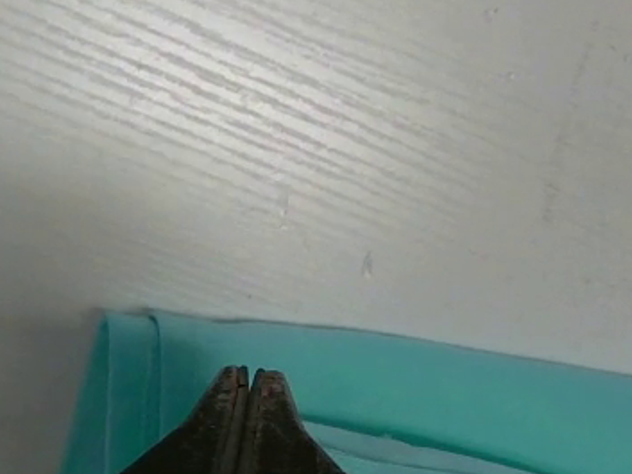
More than 10 cm between the camera and the teal t-shirt near [525, 426]? (Y/N) Answer: Y
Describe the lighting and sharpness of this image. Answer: The image is slightly soft, with a bright glare on the upper left of the surface and a darker left edge.
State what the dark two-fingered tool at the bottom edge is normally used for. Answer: Gripping and picking up objects
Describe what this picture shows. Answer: A dark two-fingered gripper is positioned over folded teal fabric lying on a pale surface with a wood-grain texture.
The spot at pixel [264, 292] — depth? Roughly is fine. Answer: 21 cm
